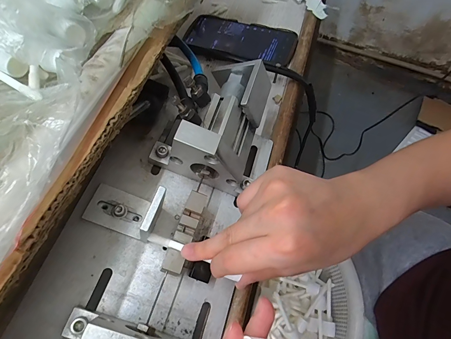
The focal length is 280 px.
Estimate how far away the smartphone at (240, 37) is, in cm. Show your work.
Edge pixels: (185, 32), (293, 53)
Physical span across the view ≈ 16.9 cm
Apparent span = √((293 − 185)² + (53 − 32)²) = 110 px
Depth = focal length × physical span / apparent span = 280 × 16.9 / 110 = 43.0 cm
